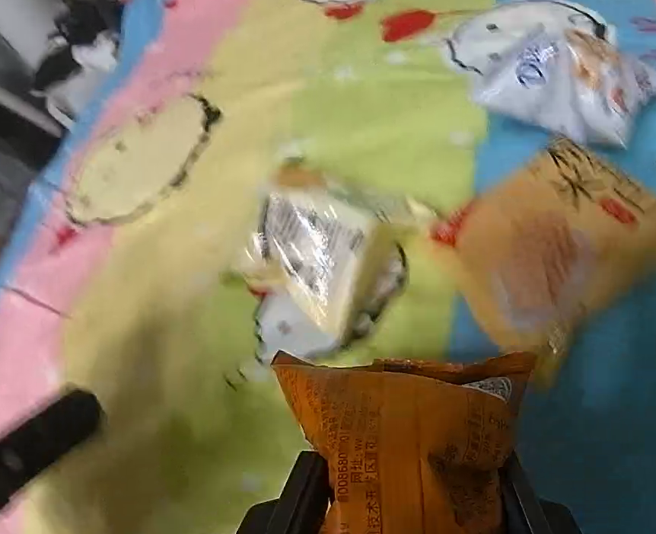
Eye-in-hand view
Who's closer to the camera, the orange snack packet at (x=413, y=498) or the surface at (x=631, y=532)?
orange snack packet at (x=413, y=498)
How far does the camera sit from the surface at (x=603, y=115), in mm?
161
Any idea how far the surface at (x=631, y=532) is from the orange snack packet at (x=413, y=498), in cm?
9.3
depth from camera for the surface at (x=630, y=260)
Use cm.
13.7
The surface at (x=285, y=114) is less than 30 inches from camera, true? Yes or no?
yes
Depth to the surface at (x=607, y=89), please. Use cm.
16.2
